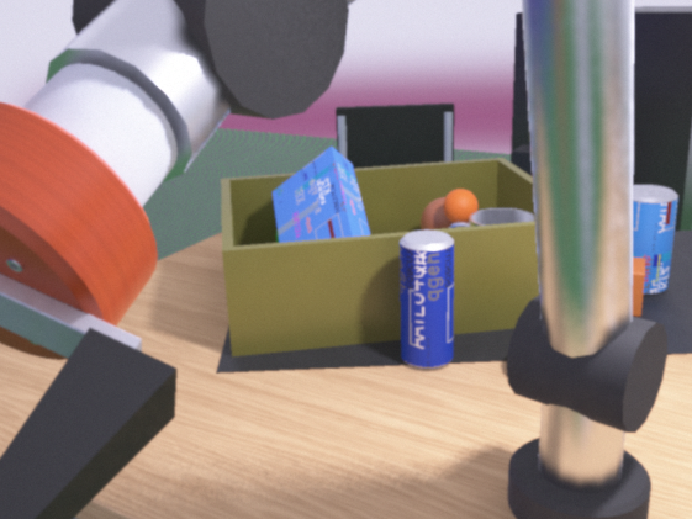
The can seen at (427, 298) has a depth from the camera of 77.4 centimeters.
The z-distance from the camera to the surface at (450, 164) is 111.5 centimeters.
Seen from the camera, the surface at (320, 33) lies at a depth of 31.4 centimeters.
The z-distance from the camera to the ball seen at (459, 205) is 96.6 centimeters.
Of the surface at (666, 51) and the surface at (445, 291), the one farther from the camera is the surface at (666, 51).
